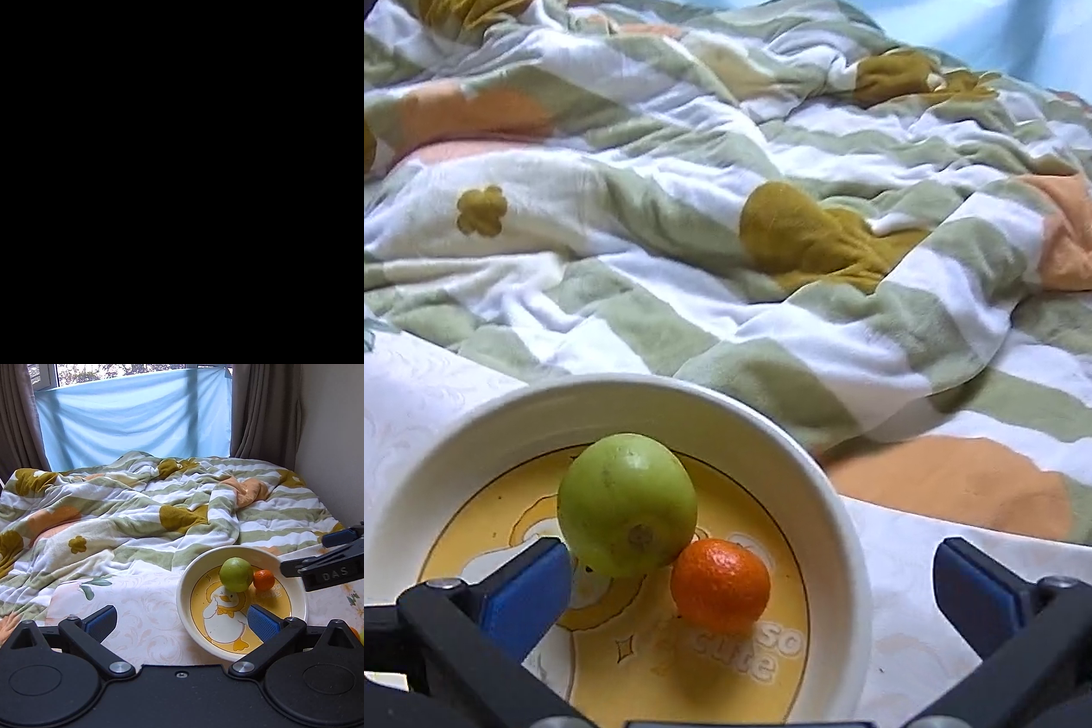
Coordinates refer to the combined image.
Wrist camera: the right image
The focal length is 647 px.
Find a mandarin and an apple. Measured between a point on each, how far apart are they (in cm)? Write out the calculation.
Mandarin: pixel (719, 585), depth ~ 21.2 cm
Apple: pixel (628, 519), depth ~ 21.7 cm
Difference across the image ~ 3.8 cm
Depth difference = 21.7 - 21.2 = 0.5 cm
Straight-line distance = sqrt(difference across the image**2 + depth difference**2) = sqrt(3.8**2 + 0.5**2) = 3.8 cm
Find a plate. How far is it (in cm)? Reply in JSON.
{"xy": [600, 396], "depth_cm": 27.0}
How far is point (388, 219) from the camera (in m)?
0.65
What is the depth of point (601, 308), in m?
0.58
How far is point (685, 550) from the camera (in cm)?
22.1
